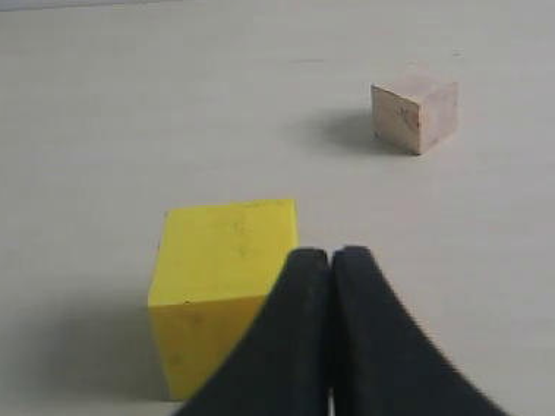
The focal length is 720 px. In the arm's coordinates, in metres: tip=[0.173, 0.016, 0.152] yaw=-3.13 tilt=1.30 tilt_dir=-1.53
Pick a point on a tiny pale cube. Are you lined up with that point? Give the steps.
Tiny pale cube: at (415, 113)
Spot straight below the gripper: below the image
Error right in the image ≈ 0.046 m
Error up in the image ≈ 0.273 m
Image right, in the arm's axes = (cos(yaw), sin(yaw)) = (cos(-3.13), sin(-3.13)) = (-1.000, -0.012)
Image up, in the arm's axes = (-sin(yaw), cos(yaw)) = (0.012, -1.000)
Move = error right × image right + error up × image up = 0.046 × (-1.000, -0.012) + 0.273 × (0.012, -1.000) = (-0.043, -0.274) m
New position = tip + move = (0.173, 0.016) + (-0.043, -0.274) = (0.130, -0.258) m
Distance to move = √((-0.043)² + (-0.274)²) = 0.277 m
Lined up (within 0.02 m)? 0.277 ≥ 0.02, so no
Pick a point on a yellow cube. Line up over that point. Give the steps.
Yellow cube: at (217, 284)
Spot straight below the gripper: below the image
Error right in the image ≈ -0.052 m
Error up in the image ≈ 0.117 m
Image right, in the arm's axes = (cos(yaw), sin(yaw)) = (cos(-3.13), sin(-3.13)) = (-1.000, -0.012)
Image up, in the arm's axes = (-sin(yaw), cos(yaw)) = (0.012, -1.000)
Move = error right × image right + error up × image up = -0.052 × (-1.000, -0.012) + 0.117 × (0.012, -1.000) = (0.053, -0.116) m
New position = tip + move = (0.173, 0.016) + (0.053, -0.116) = (0.226, -0.100) m
Distance to move = √(0.053² + (-0.116)²) = 0.128 m
Already lined up (within 0.02 m)? 0.128 ≥ 0.02, so no
